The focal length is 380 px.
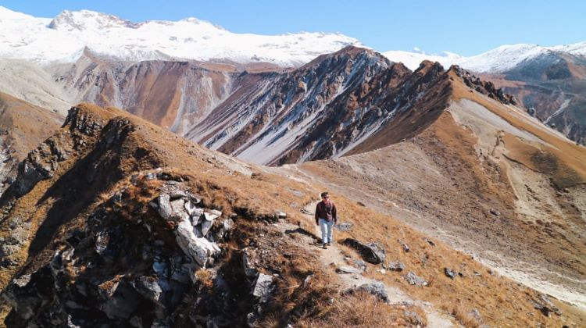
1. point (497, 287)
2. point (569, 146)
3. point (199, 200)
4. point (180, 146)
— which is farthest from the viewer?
point (569, 146)

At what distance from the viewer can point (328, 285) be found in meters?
11.1

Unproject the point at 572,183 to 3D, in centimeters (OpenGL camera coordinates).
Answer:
(4010, -286, -5409)

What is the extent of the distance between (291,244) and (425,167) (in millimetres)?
49364

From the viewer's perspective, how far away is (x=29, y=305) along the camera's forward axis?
54.4 ft

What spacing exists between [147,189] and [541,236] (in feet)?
148

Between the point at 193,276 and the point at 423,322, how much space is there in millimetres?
7506

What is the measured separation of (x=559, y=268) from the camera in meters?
36.7

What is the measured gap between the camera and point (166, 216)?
14219mm

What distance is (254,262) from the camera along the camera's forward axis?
1248 cm

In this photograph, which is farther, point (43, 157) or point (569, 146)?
point (569, 146)

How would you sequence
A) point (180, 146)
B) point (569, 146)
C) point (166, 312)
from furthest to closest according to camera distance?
point (569, 146), point (180, 146), point (166, 312)

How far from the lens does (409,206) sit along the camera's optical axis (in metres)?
47.7

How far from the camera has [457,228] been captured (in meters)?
43.4

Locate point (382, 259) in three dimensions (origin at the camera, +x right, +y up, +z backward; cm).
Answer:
(374, -400, -1577)

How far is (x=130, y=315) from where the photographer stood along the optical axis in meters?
13.7

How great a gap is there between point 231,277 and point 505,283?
18.1 meters

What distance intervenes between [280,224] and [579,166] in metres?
64.0

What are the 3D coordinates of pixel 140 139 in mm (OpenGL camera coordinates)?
(-11389, 1835, -28094)

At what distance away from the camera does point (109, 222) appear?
15891mm

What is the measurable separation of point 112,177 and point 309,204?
15.4 meters

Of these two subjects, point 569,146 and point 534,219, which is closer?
point 534,219

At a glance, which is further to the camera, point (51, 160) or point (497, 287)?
point (51, 160)
